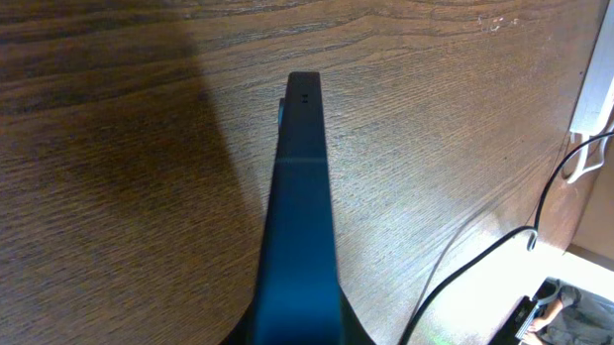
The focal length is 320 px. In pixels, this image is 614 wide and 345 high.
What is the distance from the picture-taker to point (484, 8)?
0.609 feet

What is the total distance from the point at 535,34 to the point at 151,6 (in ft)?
0.899

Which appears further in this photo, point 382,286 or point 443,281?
point 443,281

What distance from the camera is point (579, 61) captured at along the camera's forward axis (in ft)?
1.106

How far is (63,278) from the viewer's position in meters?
0.089

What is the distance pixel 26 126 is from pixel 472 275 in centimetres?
36.0

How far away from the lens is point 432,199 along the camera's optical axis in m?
0.214

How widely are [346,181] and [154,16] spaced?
10.1cm

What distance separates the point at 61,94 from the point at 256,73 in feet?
0.178

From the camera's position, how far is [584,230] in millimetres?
772

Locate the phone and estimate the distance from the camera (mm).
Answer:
(303, 190), 63 mm

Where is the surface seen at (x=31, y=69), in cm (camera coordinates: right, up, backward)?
(-6.2, 2.3, -7.2)

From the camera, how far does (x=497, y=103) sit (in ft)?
0.773

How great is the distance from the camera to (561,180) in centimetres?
46.3

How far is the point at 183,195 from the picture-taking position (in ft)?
0.341

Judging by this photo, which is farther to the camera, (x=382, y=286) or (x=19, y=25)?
(x=382, y=286)

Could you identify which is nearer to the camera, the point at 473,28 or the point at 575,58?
the point at 473,28

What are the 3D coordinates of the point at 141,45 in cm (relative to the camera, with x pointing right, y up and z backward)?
(-4.4, 3.3, -8.4)
